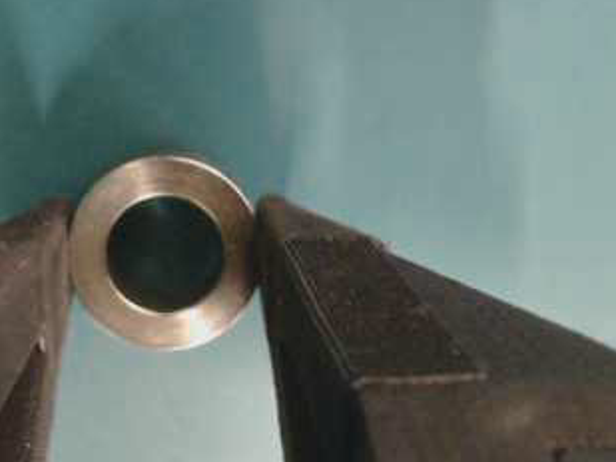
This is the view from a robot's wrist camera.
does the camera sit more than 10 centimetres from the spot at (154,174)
Yep.
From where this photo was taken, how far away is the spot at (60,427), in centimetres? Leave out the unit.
16.1
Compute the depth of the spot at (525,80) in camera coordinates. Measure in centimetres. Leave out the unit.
16.1
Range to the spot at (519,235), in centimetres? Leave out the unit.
16.4
